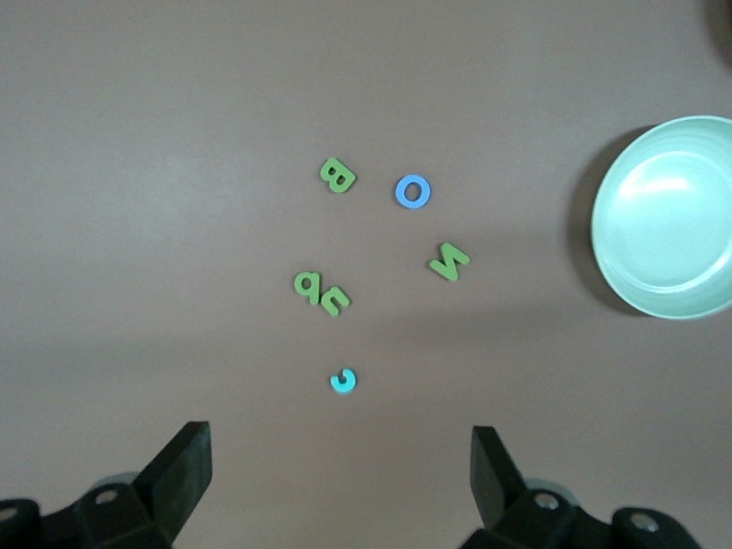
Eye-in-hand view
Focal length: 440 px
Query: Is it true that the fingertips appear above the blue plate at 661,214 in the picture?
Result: No.
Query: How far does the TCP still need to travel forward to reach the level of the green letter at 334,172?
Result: 28.6 centimetres more.
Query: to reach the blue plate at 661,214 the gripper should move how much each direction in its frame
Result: 31.2 centimetres right, 10.4 centimetres up and 30.1 centimetres forward to reach the blue plate.
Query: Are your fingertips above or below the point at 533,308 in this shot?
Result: The fingertips appear below the point at 533,308 in the shot.
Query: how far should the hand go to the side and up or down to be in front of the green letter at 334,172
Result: Approximately 2.5 centimetres left and 14.3 centimetres up.
